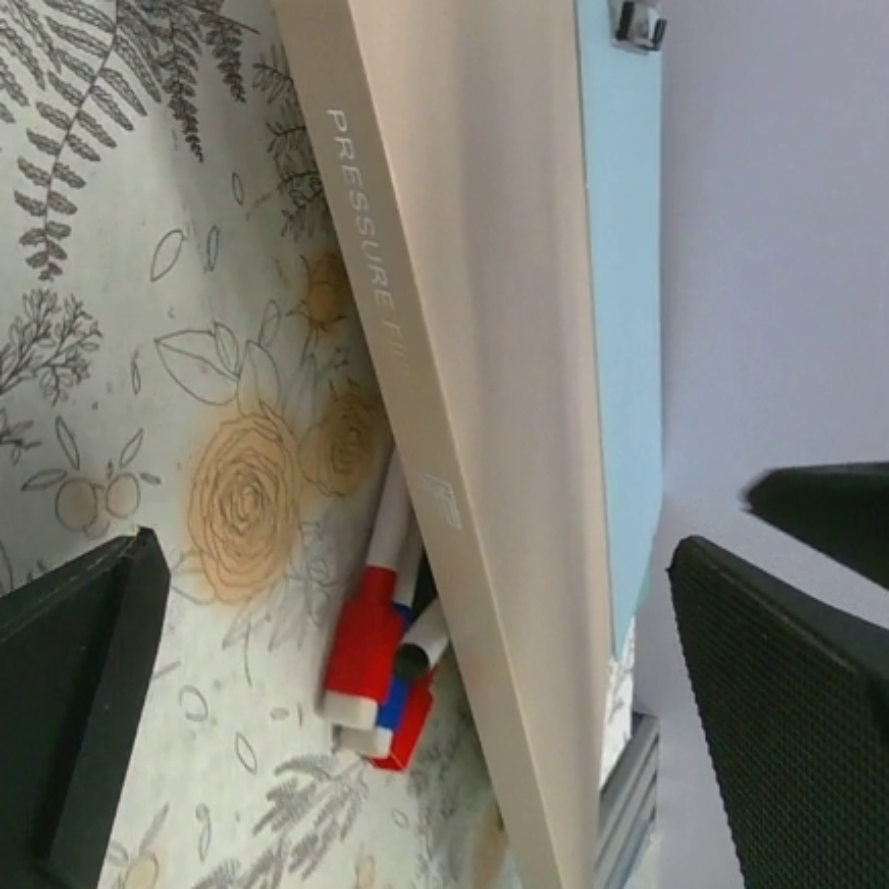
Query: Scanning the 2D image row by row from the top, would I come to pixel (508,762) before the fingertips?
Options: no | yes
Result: no
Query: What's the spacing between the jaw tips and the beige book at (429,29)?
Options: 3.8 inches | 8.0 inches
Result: 3.8 inches
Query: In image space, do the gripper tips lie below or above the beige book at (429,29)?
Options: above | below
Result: below
